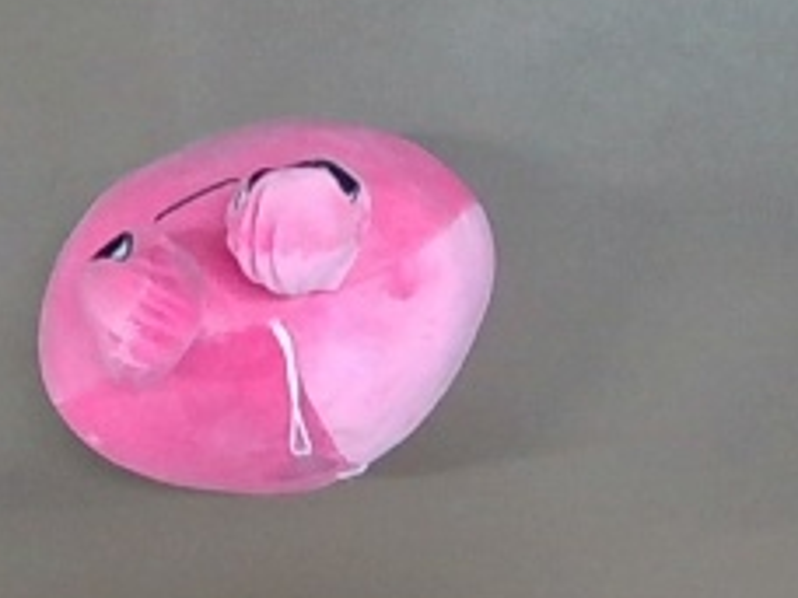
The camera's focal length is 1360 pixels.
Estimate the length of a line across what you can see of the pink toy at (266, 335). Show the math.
Actual span ≈ 14.4 cm
Endpoints: (266, 124), (266, 491)
Span in the image = 491 - 124 = 367 px
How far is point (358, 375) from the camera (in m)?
0.510
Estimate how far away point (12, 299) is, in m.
0.638
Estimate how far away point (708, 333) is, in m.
0.634
